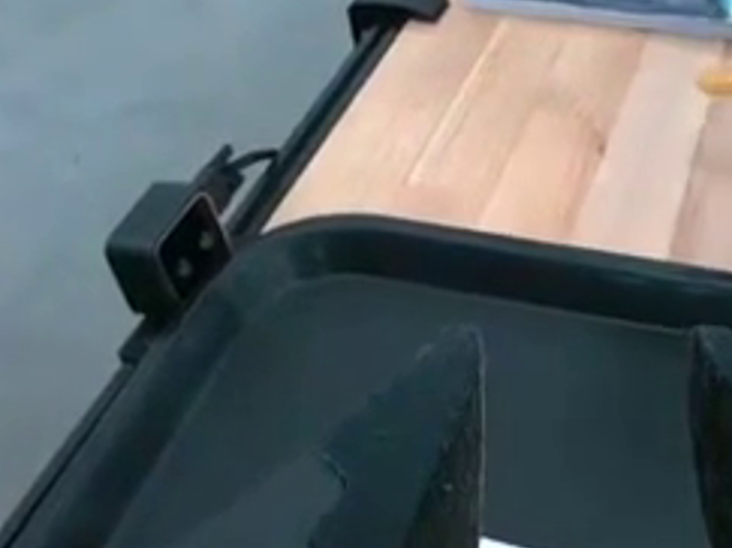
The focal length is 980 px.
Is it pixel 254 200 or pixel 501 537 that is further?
pixel 254 200

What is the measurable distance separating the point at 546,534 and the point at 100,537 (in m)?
0.163

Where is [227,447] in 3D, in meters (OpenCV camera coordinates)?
(-0.053, 0.068, 0.407)

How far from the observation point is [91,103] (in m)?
2.062

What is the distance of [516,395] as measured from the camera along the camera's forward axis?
402 millimetres

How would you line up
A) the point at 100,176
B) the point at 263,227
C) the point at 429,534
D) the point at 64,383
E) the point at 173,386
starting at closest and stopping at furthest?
the point at 429,534, the point at 173,386, the point at 263,227, the point at 64,383, the point at 100,176

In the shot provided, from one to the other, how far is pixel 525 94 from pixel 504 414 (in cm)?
21.4

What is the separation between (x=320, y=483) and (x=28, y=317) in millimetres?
1682

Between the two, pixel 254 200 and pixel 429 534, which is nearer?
pixel 429 534

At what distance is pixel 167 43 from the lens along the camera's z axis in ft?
7.182

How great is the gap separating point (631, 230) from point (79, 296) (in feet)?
4.465

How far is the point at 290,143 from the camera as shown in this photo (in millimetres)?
541

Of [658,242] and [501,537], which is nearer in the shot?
[501,537]

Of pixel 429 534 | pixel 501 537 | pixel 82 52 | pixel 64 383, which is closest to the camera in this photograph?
pixel 429 534

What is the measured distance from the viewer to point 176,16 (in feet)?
7.437

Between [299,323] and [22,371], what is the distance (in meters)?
1.244

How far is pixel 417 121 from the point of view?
0.534 meters

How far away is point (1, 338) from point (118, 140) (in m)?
0.491

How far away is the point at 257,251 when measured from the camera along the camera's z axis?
0.460m

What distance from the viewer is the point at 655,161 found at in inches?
19.06

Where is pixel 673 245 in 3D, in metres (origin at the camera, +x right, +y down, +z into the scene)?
(0.144, -0.013, 0.443)

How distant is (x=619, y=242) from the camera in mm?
450

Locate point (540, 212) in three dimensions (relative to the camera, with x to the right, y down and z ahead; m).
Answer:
(0.086, -0.030, 0.470)
